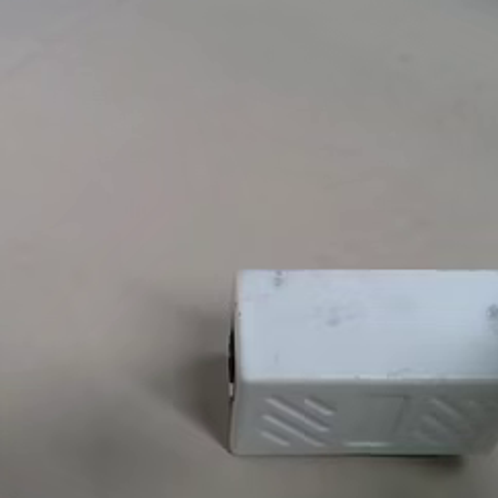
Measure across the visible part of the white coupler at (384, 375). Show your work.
True size ≈ 2.5 cm
Edge pixels: (384, 270), (384, 455)
Size in the image = 455 − 270 = 185 px
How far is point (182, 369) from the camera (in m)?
0.116
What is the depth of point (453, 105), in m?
0.158
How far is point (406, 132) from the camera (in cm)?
15.2
